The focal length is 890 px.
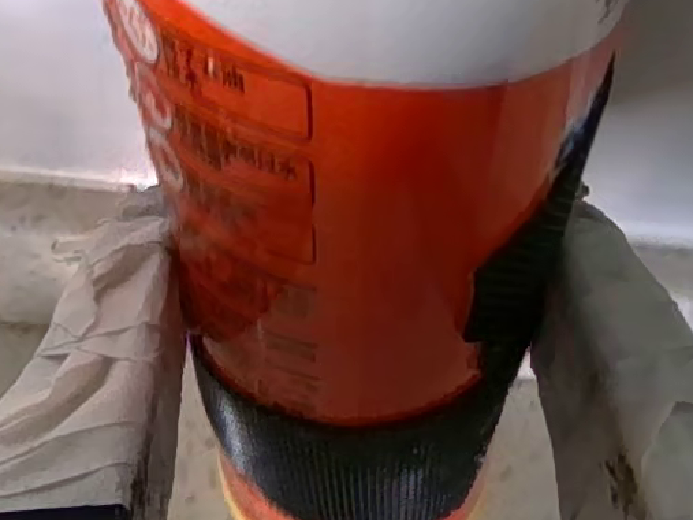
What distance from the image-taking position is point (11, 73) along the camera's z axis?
161 millimetres

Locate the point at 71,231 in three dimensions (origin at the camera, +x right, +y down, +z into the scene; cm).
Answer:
(-5.9, -0.6, 18.6)

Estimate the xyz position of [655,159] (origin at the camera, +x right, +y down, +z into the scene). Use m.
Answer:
(0.055, -0.018, 0.164)

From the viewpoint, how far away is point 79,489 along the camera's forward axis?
0.081m

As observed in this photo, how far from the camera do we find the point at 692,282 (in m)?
0.179

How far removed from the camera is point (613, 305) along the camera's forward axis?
0.365 ft

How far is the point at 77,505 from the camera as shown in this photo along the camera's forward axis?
3.11 inches

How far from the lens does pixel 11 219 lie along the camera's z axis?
0.184 metres

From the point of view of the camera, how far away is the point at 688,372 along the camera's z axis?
10.1 cm

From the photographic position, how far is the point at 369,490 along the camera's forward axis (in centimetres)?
12.2

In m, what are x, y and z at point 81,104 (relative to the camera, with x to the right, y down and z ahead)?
(-0.051, -0.030, 0.166)

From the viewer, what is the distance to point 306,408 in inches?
4.61
